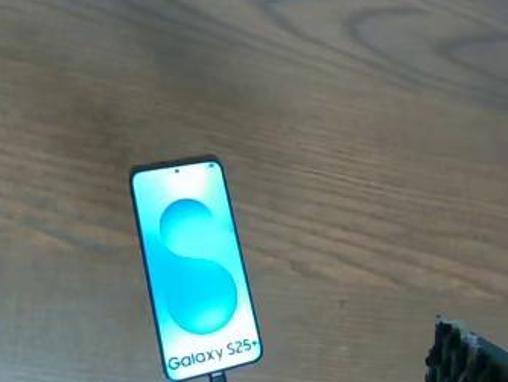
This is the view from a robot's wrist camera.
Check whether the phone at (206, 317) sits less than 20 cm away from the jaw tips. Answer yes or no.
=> no
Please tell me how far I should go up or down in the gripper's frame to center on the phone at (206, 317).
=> down by 18.1 cm
